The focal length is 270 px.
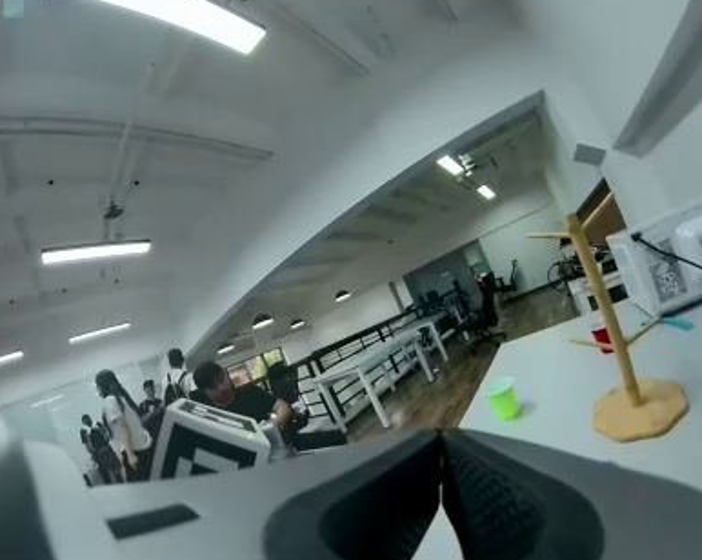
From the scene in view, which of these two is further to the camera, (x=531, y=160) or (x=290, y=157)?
(x=531, y=160)

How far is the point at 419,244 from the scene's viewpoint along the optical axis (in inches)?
195.75

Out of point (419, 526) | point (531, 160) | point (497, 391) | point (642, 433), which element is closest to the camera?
point (419, 526)

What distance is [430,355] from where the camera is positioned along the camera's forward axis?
447.7cm

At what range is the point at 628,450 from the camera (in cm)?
19.9

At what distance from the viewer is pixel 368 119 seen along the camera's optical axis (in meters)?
2.372

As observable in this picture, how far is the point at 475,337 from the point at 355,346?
2.083 metres

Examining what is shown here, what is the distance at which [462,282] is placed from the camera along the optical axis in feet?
15.484

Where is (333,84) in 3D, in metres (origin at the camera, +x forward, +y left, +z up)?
(2.547, 0.280, 1.941)

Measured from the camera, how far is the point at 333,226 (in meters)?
2.893

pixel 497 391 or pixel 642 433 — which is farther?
pixel 497 391

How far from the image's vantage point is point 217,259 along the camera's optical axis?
14.188 feet

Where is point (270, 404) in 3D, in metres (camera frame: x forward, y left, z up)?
(1.847, 0.583, -0.828)

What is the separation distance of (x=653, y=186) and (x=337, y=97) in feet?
9.189

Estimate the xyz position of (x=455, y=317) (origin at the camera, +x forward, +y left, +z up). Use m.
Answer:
(4.629, -1.834, -0.671)

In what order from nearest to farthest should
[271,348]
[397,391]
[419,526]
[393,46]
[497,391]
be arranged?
1. [419,526]
2. [497,391]
3. [393,46]
4. [397,391]
5. [271,348]

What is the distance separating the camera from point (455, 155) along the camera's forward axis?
359.2 centimetres

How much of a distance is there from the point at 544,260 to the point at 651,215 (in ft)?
12.440

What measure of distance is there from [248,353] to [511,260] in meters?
5.491

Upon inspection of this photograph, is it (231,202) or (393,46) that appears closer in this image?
(393,46)

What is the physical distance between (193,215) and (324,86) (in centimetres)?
280.1

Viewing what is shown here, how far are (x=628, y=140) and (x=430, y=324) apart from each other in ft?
11.254

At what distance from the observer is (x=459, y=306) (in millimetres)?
4637
